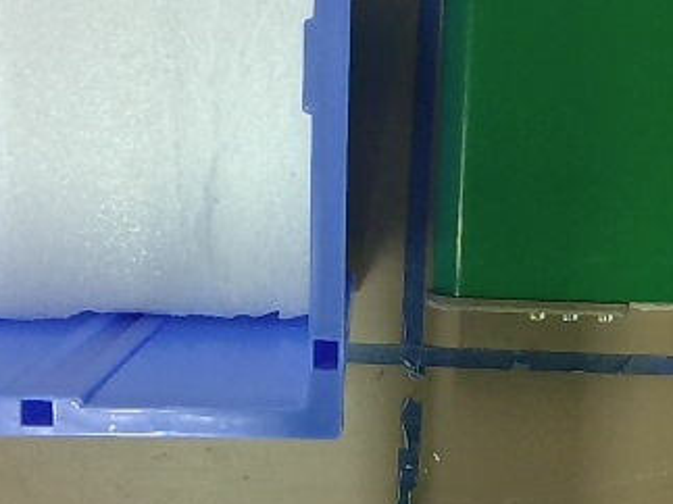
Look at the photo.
In this image, the depth of the surface at [55, 340] is roughly 0.41 metres.
From the viewpoint of this photo, the surface at [444, 382] is 0.47 metres away.
Relative to the camera, the surface at [201, 15] sits at a depth of 0.42 metres.
The surface at [432, 113] appears at a camera distance of 0.45 metres.
